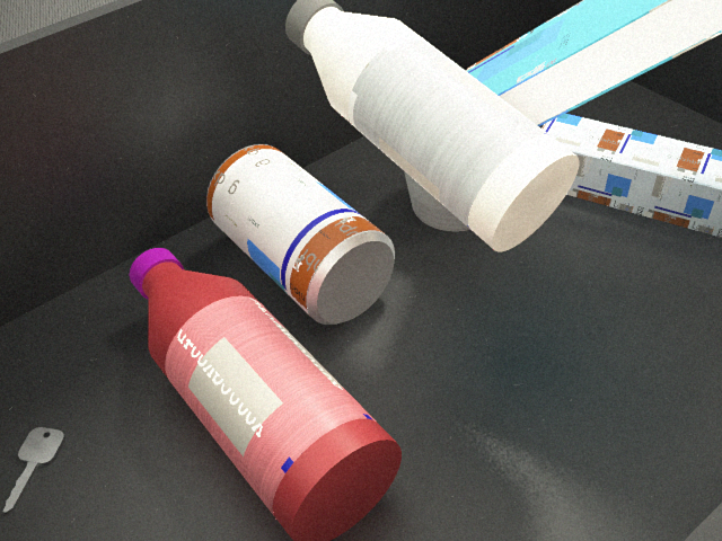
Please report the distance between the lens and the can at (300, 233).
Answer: about 43.8 centimetres
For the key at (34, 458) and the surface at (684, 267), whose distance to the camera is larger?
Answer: the surface at (684, 267)
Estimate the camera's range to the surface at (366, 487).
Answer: about 36.2 centimetres
